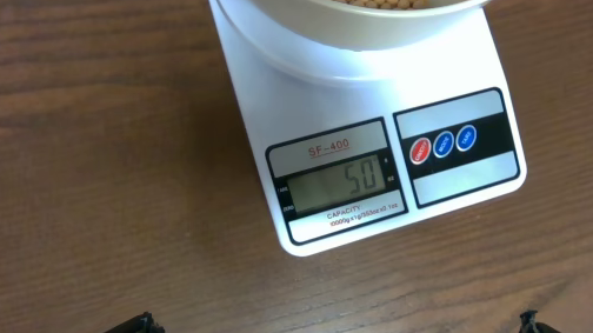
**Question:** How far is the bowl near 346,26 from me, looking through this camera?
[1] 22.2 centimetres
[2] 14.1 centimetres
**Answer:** 2

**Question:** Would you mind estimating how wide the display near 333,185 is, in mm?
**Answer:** 19 millimetres

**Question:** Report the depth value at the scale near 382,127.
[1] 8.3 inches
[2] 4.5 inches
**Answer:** 1

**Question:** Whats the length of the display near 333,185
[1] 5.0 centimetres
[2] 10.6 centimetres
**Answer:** 1

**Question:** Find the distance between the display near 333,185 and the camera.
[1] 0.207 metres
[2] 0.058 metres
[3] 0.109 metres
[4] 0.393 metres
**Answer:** 1

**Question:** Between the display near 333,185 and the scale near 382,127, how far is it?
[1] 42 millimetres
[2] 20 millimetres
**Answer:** 1

